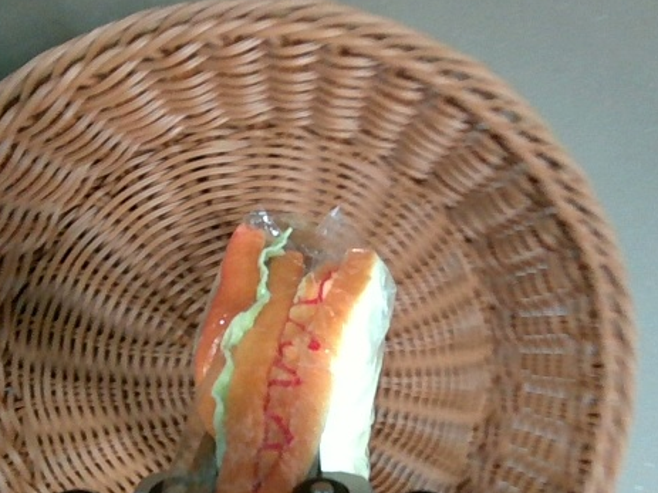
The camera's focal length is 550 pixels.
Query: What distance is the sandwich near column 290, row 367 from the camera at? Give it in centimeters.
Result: 13.6 cm
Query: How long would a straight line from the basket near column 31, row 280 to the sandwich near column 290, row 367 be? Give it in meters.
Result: 0.143 m
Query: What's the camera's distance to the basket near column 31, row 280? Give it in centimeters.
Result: 22.1 cm
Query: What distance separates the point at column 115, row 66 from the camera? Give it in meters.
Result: 0.185 m
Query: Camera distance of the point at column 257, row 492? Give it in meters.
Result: 0.112 m
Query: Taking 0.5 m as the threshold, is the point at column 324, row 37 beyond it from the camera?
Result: no
